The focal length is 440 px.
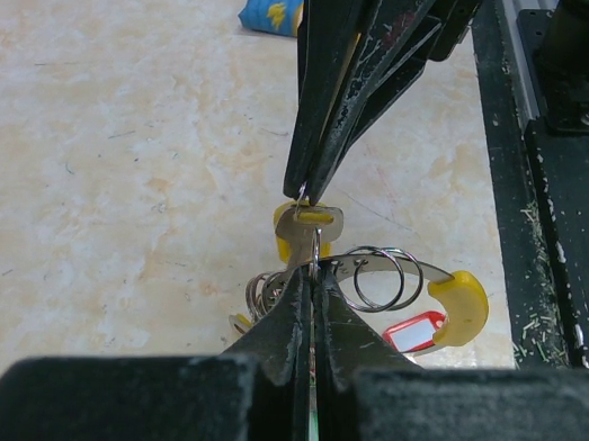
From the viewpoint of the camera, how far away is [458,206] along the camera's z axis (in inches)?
13.51

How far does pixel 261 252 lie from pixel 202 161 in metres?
0.11

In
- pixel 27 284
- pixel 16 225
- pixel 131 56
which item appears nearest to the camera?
pixel 27 284

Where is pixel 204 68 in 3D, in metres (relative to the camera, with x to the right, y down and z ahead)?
(-0.094, -0.160, 0.466)

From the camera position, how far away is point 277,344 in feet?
0.28

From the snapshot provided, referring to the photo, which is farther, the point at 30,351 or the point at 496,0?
the point at 496,0

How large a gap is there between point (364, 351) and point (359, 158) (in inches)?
12.27

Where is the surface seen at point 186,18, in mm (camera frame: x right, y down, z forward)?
(-128, -240, 528)

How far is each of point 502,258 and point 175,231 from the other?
0.25 m

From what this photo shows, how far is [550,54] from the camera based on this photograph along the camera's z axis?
41.4cm

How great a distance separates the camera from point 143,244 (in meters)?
0.34

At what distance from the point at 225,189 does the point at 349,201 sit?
102 millimetres

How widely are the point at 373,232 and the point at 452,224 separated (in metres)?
0.06

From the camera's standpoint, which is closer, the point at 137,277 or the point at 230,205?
the point at 137,277

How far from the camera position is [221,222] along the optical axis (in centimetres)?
34.7

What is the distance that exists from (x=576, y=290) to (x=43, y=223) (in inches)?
15.84

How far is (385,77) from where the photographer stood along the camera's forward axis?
0.469 feet

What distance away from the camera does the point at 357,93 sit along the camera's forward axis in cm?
12.9

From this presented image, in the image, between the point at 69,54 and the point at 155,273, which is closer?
the point at 155,273

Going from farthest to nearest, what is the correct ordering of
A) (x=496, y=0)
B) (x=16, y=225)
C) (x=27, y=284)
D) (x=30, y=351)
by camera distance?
(x=496, y=0) > (x=16, y=225) > (x=27, y=284) > (x=30, y=351)

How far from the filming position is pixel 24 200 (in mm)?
372

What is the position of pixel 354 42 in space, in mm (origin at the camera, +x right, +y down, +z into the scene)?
(17, -51, 126)

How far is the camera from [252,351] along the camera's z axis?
8.2cm
